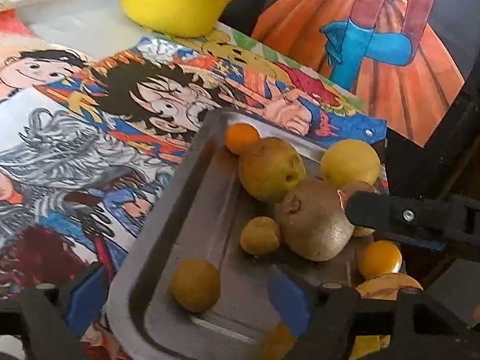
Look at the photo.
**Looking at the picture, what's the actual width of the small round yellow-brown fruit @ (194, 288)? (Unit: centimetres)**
2.7cm.

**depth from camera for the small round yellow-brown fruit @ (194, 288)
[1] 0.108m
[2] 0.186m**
[2]

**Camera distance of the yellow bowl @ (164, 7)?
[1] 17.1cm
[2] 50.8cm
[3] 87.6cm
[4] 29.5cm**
[2]

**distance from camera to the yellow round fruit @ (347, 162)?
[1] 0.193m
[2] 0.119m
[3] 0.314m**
[3]

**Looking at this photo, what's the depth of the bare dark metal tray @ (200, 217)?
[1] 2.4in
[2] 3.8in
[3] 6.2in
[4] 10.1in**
[4]

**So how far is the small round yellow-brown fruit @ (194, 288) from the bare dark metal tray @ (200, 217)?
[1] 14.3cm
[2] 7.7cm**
[2]

